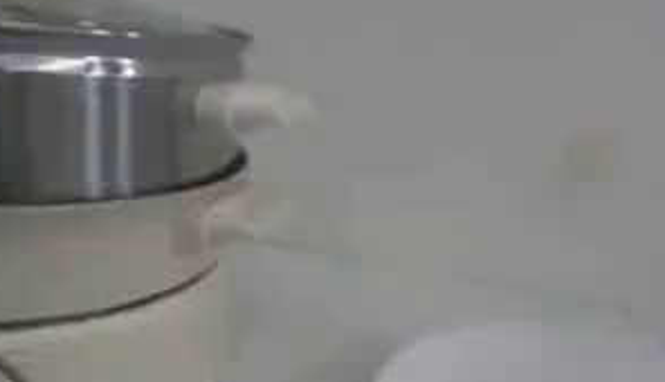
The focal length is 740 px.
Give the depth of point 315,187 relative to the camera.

0.744 meters.

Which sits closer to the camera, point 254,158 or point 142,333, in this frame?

Point 142,333.

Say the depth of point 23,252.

0.328 meters.

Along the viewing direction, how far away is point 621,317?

0.675 meters.

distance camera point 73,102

0.322 meters.

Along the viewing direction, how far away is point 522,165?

0.693 meters.

